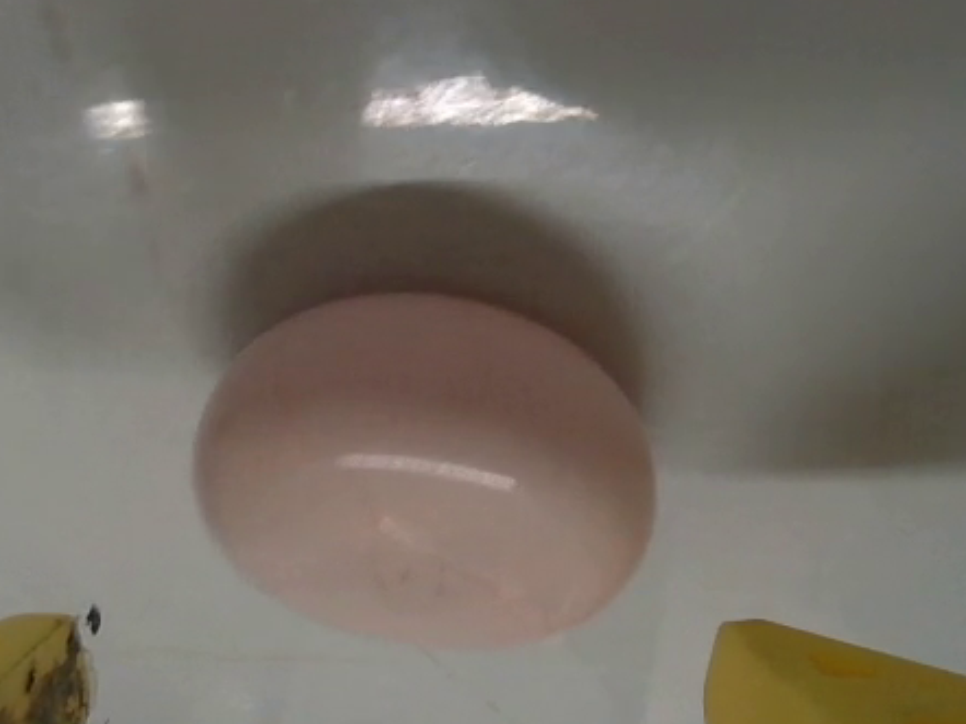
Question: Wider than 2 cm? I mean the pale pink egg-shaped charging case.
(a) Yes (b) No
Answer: a

